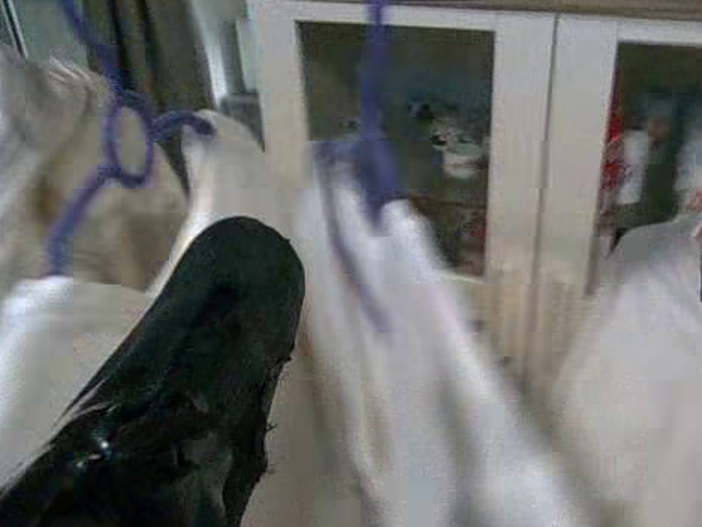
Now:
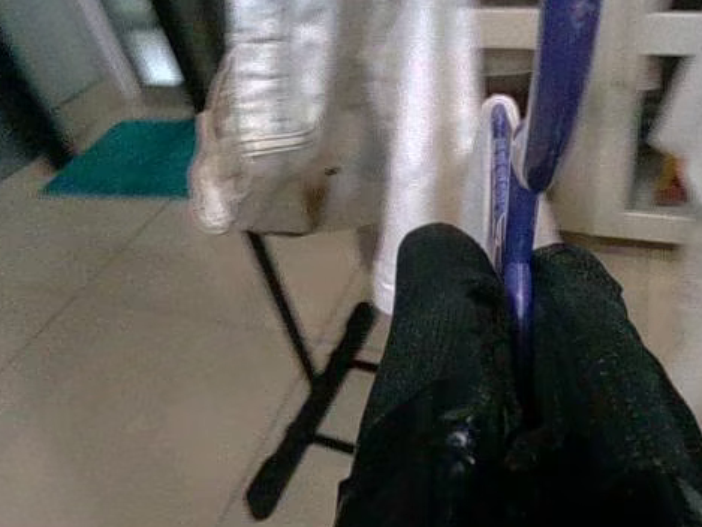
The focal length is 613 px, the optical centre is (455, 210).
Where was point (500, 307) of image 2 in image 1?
on the gripper
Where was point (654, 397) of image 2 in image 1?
on the gripper
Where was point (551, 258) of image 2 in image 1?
on the gripper
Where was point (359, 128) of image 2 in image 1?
out of view
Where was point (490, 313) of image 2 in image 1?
on the gripper
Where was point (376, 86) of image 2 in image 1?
out of view
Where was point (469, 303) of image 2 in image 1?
on the gripper
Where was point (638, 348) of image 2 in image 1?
on the gripper
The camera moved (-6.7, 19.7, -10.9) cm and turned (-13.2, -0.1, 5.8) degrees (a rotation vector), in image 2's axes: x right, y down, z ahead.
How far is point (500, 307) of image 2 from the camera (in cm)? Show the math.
In image 1: it moves with the camera, so can't triangulate
Estimated depth ≈ 7.3 cm
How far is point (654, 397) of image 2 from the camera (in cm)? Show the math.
In image 1: it moves with the camera, so can't triangulate
Estimated depth ≈ 6.2 cm
